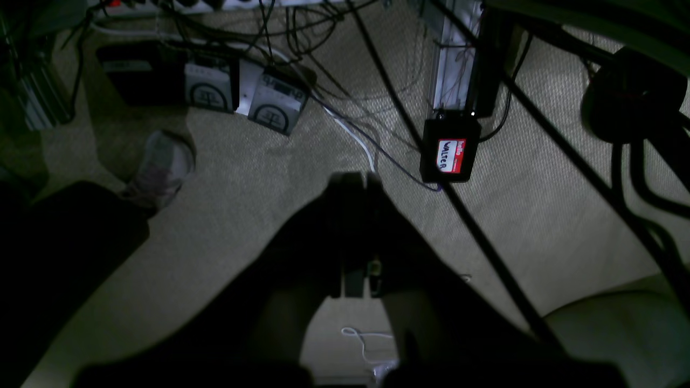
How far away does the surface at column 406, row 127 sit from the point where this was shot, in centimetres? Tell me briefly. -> 61.2 cm or so.
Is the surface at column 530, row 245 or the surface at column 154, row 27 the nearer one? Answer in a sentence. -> The surface at column 154, row 27 sits closer.
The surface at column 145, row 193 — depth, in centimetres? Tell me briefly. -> Close to 66.5 cm.
